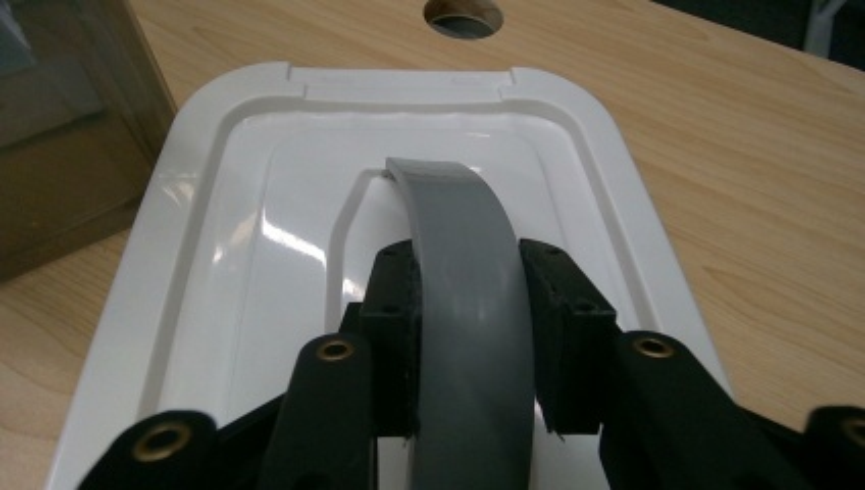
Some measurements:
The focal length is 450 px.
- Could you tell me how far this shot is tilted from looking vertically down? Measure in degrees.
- Roughly 30°
